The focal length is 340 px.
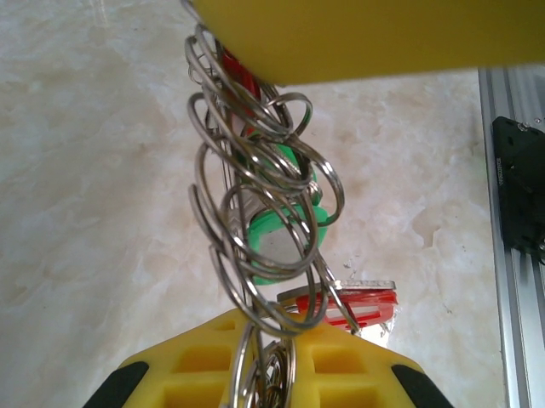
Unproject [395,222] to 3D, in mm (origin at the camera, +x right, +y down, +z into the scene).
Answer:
(127, 15, 329)

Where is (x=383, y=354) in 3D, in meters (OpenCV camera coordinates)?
(0.024, 0.030, 0.068)

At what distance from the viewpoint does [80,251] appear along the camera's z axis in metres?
0.258

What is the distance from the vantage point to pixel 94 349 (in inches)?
8.90

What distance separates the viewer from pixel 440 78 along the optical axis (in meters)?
0.474

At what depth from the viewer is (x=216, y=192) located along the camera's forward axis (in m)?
0.308

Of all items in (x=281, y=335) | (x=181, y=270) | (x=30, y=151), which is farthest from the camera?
(x=30, y=151)

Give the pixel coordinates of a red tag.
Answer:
(365, 306)

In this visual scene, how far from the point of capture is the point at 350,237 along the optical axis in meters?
0.310

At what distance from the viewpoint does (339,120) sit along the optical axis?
0.389 metres

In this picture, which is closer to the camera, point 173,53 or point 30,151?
point 30,151

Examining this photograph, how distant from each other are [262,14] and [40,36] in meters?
0.449

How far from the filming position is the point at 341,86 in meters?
0.420

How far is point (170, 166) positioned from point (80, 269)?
0.118 m

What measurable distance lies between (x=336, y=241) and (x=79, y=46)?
353 mm

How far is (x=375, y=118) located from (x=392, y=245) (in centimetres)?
16.8

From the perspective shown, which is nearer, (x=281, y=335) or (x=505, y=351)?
(x=281, y=335)

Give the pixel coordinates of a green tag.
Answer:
(285, 234)

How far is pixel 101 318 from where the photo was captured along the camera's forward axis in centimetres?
23.7
